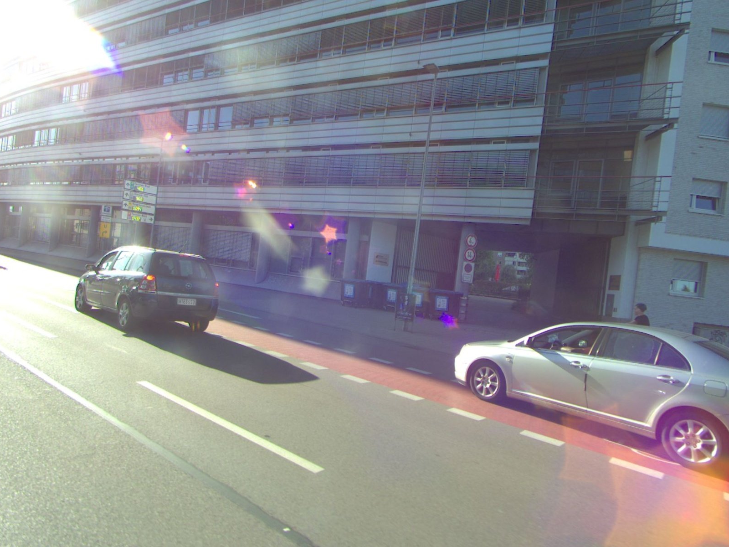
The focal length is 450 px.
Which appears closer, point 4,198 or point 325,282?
point 325,282

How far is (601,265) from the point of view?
1983 centimetres

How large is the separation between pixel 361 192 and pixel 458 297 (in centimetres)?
700

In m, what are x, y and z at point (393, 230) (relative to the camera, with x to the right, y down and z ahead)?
(1.56, -2.21, 24.23)

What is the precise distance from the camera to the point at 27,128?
136 feet

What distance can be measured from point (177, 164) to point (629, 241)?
2743 centimetres

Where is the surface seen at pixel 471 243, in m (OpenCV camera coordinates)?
(4.74, -1.29, 19.99)

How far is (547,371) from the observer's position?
245 inches

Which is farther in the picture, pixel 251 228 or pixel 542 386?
pixel 251 228

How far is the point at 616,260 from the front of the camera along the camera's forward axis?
18.7 meters

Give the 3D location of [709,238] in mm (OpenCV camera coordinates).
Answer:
(13133, -1271, 17045)

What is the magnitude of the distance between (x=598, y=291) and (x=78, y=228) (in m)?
38.4

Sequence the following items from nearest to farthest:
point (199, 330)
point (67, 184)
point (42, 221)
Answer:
point (199, 330) → point (67, 184) → point (42, 221)

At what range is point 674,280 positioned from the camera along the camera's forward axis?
1787cm

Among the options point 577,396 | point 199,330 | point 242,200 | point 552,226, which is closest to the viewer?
point 577,396

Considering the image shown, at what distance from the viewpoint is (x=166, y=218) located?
1256 inches

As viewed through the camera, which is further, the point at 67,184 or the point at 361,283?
the point at 67,184

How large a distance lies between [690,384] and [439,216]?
15663mm

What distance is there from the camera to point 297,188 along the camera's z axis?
2428 cm

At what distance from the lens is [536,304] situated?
28.6 meters

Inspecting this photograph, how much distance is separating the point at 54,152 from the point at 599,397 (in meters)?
44.4

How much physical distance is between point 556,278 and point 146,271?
75.0ft

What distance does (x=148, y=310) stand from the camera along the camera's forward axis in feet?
27.3
